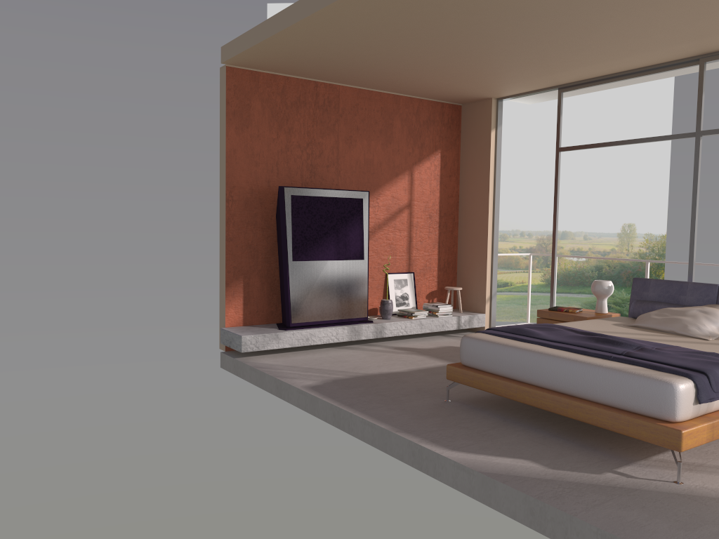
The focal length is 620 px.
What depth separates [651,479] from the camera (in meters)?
3.59

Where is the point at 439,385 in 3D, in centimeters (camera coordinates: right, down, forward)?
(72, 105, 564)

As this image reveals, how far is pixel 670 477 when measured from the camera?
3.62 m

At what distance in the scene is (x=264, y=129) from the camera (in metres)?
7.07

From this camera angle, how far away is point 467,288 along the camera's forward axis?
28.6 feet

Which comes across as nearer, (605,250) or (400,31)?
(400,31)

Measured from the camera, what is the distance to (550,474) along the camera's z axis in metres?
3.64

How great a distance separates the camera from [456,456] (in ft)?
12.8

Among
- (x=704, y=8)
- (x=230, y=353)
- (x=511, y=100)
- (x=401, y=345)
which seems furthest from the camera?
(x=511, y=100)

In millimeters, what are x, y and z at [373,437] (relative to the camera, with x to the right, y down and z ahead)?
(100, 1225, 4535)

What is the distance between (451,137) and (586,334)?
449 centimetres

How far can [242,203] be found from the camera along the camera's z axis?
6.98 meters

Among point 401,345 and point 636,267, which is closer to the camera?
point 401,345

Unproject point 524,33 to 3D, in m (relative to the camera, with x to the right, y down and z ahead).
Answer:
(1.46, -2.09, 5.51)

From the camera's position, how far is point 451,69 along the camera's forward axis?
6.80 meters

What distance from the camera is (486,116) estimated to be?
27.4 ft

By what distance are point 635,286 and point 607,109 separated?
2034 centimetres

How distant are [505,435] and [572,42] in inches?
145

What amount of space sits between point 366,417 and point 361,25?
330 cm

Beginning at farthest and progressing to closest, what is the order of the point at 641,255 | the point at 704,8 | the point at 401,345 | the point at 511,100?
the point at 641,255 > the point at 511,100 > the point at 401,345 > the point at 704,8

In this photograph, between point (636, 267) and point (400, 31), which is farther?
point (636, 267)

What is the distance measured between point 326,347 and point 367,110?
9.87 feet

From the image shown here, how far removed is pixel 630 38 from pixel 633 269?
822 inches
